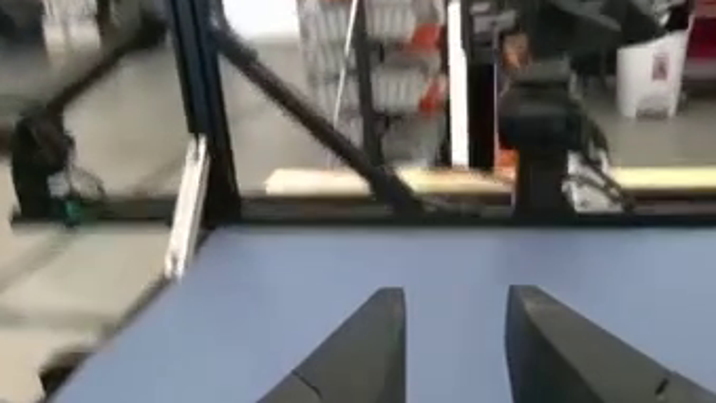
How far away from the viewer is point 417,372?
508 mm

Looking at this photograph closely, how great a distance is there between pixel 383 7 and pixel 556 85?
2.075m

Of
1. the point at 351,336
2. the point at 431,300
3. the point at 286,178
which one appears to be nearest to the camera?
the point at 351,336

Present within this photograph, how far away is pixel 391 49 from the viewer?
272.3cm

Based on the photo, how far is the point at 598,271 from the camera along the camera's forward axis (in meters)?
0.618

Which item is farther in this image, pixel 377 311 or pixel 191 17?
pixel 191 17

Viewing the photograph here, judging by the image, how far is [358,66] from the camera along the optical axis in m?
2.748

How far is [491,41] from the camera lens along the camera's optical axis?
0.510m

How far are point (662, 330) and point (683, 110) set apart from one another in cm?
339.4

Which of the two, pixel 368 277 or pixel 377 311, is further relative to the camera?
pixel 368 277

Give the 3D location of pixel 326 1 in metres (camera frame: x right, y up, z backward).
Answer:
(-0.120, 0.785, -2.674)

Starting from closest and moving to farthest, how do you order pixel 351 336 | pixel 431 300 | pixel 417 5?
1. pixel 351 336
2. pixel 431 300
3. pixel 417 5

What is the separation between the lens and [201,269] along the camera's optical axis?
2.318ft

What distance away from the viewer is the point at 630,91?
3608 millimetres

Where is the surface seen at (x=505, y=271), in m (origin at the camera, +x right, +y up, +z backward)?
(0.139, -0.065, -0.636)

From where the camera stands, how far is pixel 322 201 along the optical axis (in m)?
0.811

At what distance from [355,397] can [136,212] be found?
2.703 ft

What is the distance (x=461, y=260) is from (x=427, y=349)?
15.6cm

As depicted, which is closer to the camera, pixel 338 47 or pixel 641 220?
pixel 641 220

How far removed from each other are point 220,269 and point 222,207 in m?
0.131

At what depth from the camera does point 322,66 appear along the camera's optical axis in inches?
110.78

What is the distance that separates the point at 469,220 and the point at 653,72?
127.04 inches

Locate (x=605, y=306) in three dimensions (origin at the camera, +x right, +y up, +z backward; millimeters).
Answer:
(206, -88, -560)
